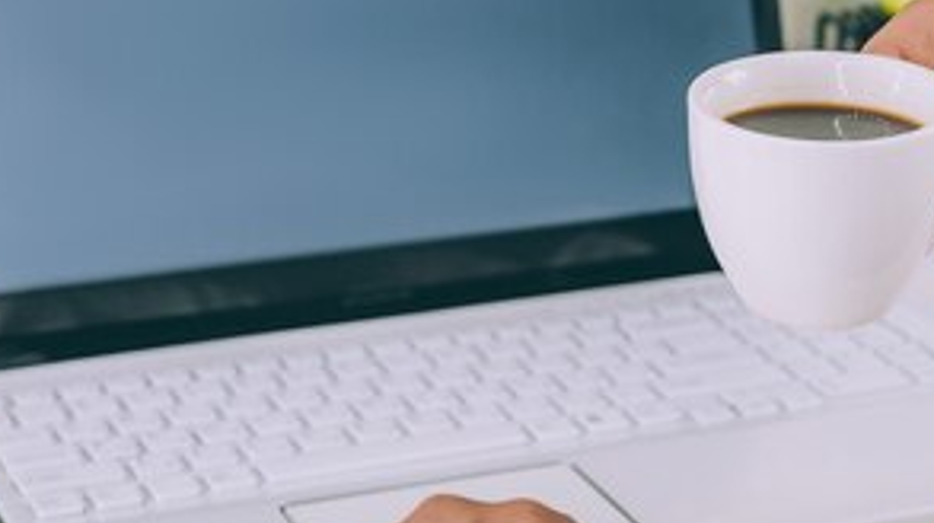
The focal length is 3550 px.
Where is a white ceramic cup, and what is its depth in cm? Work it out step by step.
Position in the image: (824, 186)
Endpoints: (798, 326), (843, 52)
Span in pixels = sqrt((843 - 798)^2 + (326 - 52)^2) = 278 px
True span ≈ 7.6 cm
Depth = focal length * true span / span in pixels = 3550 * 7.6 / 278 = 97.1 cm
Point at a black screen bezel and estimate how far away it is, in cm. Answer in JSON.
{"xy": [291, 279], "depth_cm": 123.7}
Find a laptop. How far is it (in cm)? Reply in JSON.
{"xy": [358, 151], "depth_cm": 125.1}
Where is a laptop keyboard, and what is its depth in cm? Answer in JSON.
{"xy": [431, 403], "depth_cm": 116.2}
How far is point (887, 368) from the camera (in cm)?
118.8
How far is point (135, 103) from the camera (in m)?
1.218
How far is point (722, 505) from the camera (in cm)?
109.1
